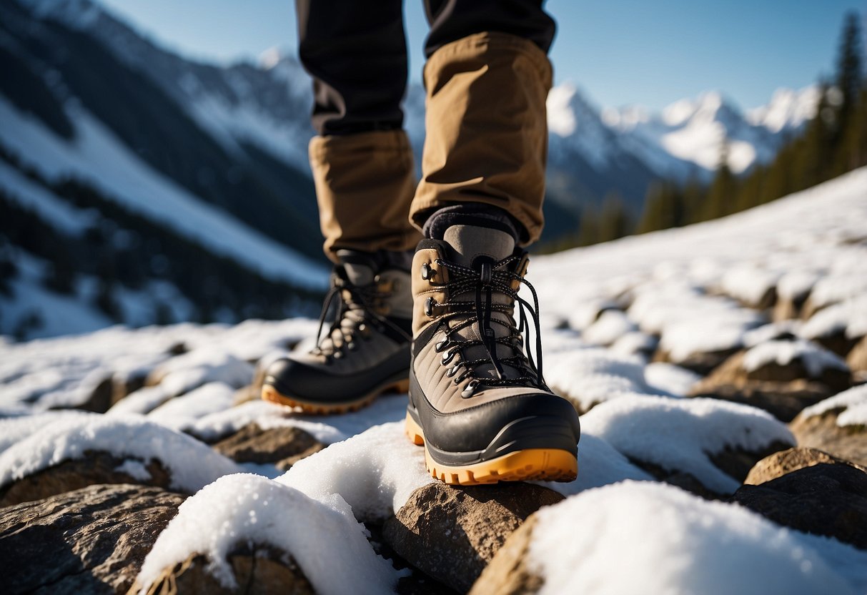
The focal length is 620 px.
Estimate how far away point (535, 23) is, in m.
0.484
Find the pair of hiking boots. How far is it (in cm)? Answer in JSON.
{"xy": [442, 357], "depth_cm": 46.3}
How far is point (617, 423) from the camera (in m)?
0.547
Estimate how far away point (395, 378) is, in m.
0.679
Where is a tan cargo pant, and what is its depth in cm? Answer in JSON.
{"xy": [454, 151], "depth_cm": 47.8}
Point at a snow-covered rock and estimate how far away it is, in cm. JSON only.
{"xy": [686, 434], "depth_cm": 54.7}
